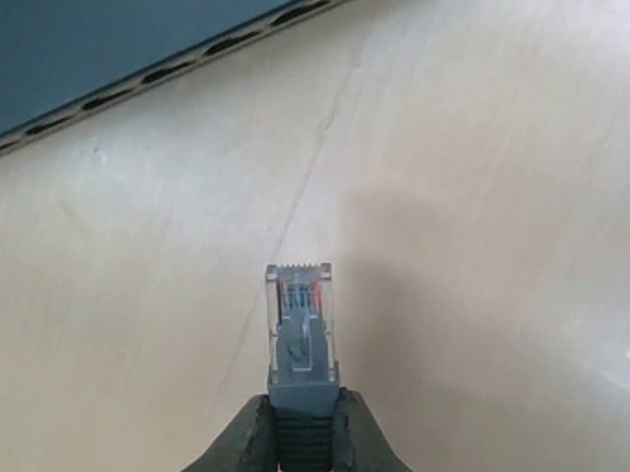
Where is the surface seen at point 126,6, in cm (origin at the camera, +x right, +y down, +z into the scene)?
(-3.4, -4.1, 13.7)

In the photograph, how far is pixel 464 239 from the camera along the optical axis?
0.159 meters

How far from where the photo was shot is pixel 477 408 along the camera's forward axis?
0.547 ft

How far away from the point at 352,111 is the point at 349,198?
18 millimetres

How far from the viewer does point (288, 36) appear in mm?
157

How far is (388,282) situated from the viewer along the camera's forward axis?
164mm

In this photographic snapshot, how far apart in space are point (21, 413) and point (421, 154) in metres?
0.125

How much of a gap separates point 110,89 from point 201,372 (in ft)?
0.236

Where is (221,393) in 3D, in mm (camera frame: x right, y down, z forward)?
(-23, 39, 179)

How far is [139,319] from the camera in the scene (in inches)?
7.06

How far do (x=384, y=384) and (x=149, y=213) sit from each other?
68 mm

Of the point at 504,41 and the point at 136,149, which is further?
the point at 136,149

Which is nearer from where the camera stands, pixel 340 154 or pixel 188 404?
pixel 340 154

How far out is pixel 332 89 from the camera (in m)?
0.157

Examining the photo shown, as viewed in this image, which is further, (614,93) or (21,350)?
(21,350)

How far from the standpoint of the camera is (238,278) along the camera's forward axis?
17.2cm

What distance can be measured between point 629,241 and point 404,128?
5.2cm

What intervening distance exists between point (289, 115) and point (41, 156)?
0.198 ft

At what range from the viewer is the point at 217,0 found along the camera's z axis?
0.134 meters

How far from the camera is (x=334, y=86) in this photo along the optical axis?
0.516ft

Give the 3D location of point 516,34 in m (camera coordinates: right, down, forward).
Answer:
(0.040, -0.039, 0.148)
